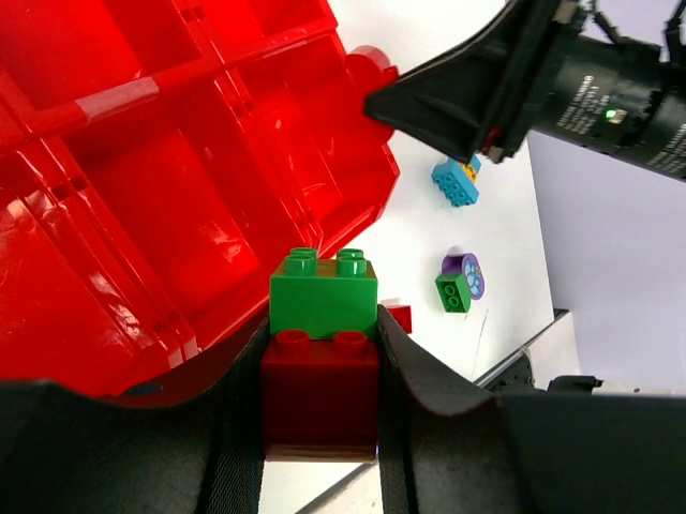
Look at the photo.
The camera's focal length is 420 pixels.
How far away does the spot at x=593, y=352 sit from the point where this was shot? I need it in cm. The spot at x=593, y=352 sits about 78.0 cm away.
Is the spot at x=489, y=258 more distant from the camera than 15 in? Yes
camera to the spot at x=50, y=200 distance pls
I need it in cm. I'd say 21.3 cm.
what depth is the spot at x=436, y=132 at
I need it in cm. Its depth is about 26.4 cm.
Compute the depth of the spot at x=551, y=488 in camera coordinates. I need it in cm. 3.2 cm from the camera.
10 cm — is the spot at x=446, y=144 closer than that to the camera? No
